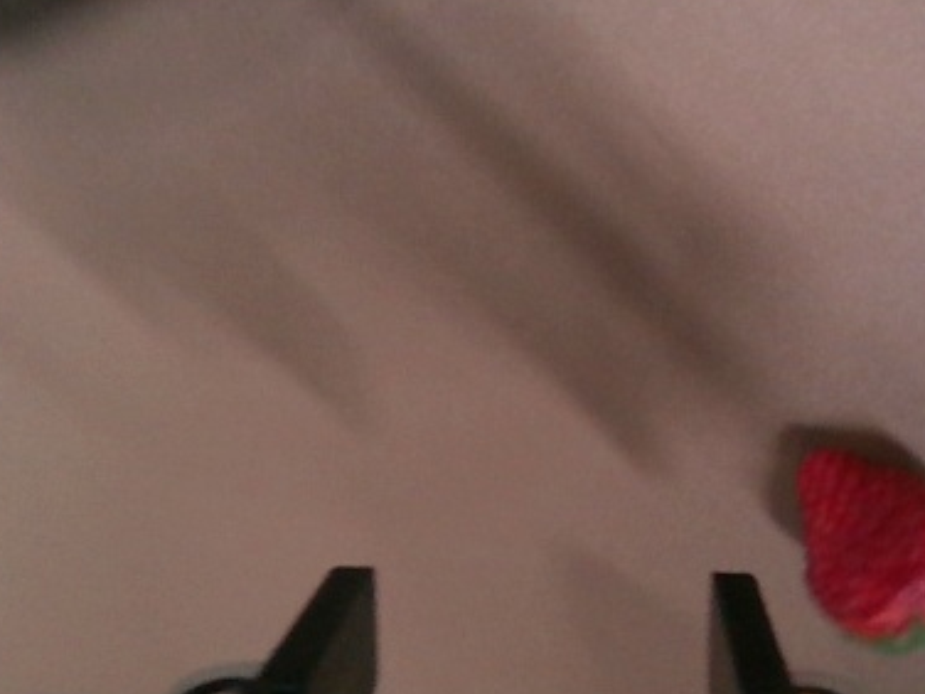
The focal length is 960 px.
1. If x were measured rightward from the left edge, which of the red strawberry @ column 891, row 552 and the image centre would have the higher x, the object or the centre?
The object
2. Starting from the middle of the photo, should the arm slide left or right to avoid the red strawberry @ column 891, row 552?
Left
